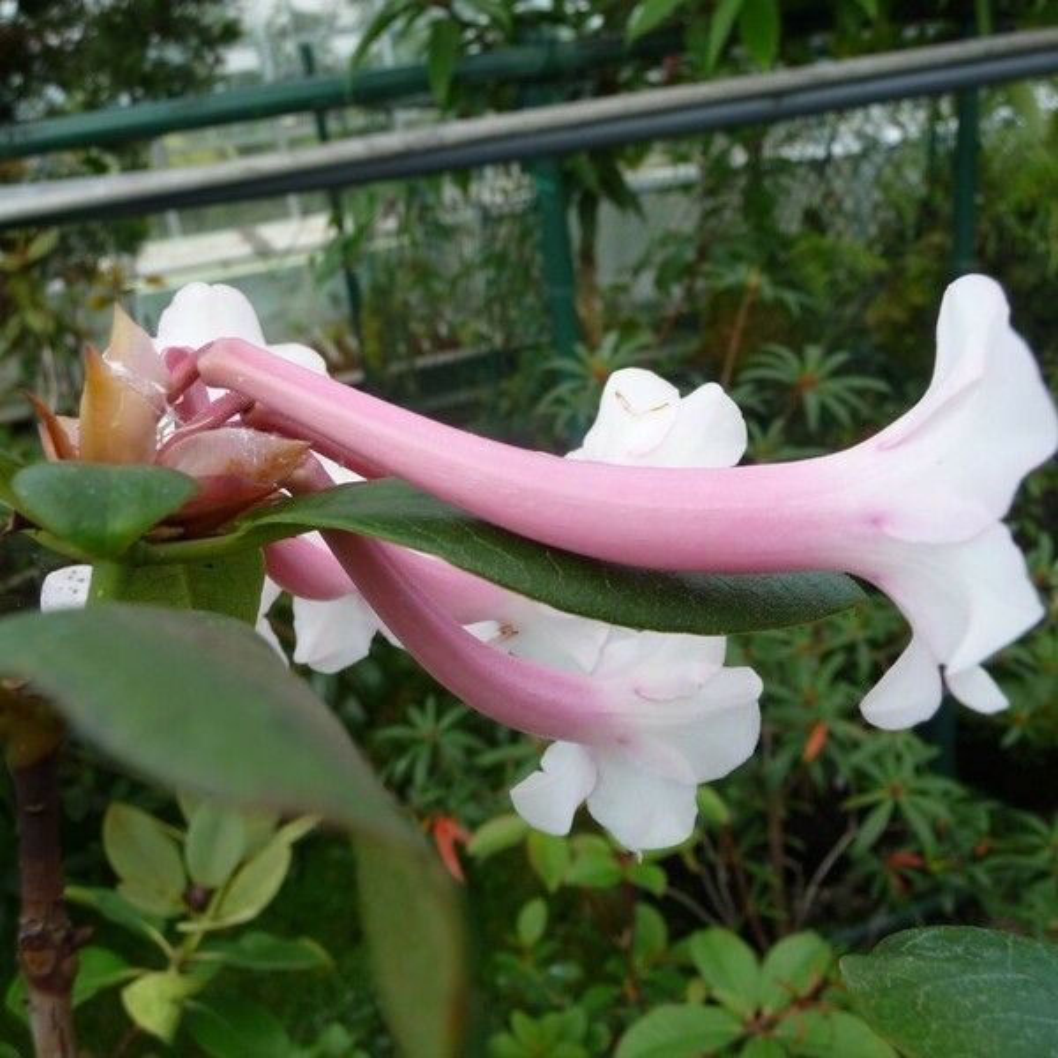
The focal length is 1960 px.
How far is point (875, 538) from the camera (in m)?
0.205
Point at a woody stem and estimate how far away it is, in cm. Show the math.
Location: (43, 910)
Opposite edges: (36, 762), (53, 1055)
Span in pixels = √((53 − 36)² + (1055 − 762)²) = 293 px
True span ≈ 3.1 cm
Distance = focal length × true span / span in pixels = 1960 × 3.1 / 293 = 20.7 cm
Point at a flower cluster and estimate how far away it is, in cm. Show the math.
Location: (612, 515)
Opposite edges: (48, 445), (1028, 586)
Span in pixels = √((1028 − 48)² + (586 − 445)²) = 990 px
True span ≈ 10.9 cm
Distance = focal length × true span / span in pixels = 1960 × 10.9 / 990 = 21.6 cm
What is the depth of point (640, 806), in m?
0.232
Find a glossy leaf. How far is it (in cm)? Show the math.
Location: (558, 568)
Opposite edges: (156, 552), (859, 600)
Span in pixels = √((859 − 156)² + (600 − 552)²) = 705 px
True span ≈ 7.5 cm
Distance = focal length × true span / span in pixels = 1960 × 7.5 / 705 = 20.9 cm
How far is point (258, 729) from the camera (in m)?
0.149
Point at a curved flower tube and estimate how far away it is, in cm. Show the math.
Location: (582, 713)
Opposite edges: (325, 536), (720, 776)
Span in pixels = √((720 − 325)² + (776 − 536)²) = 462 px
True span ≈ 5.4 cm
Distance = focal length × true span / span in pixels = 1960 × 5.4 / 462 = 22.9 cm
